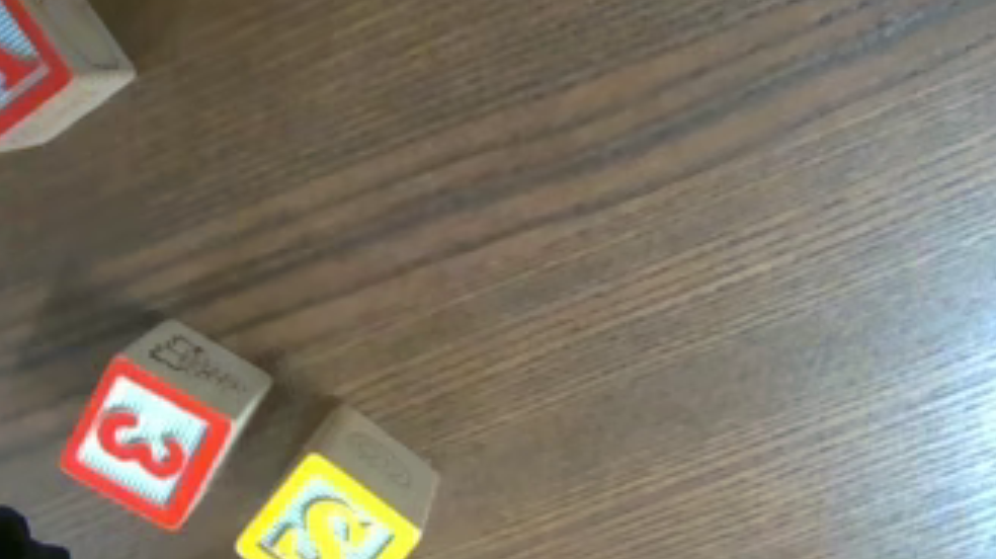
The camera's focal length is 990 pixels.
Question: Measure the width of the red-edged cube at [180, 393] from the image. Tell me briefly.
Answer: Edge to edge, the red-edged cube at [180, 393] spans 3.1 centimetres.

